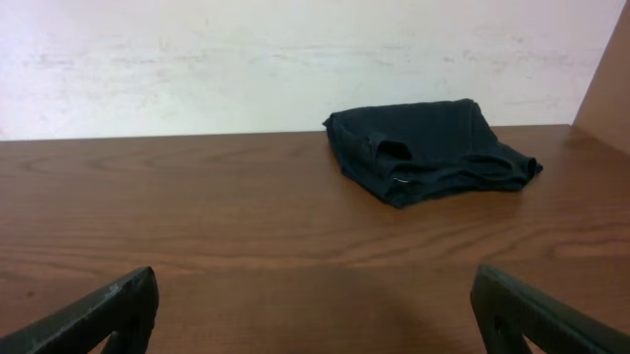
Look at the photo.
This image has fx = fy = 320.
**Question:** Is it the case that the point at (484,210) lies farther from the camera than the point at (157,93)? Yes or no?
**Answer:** no

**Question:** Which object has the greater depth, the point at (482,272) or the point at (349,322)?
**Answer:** the point at (349,322)

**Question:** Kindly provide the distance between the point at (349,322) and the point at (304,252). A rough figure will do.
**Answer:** roughly 4 in

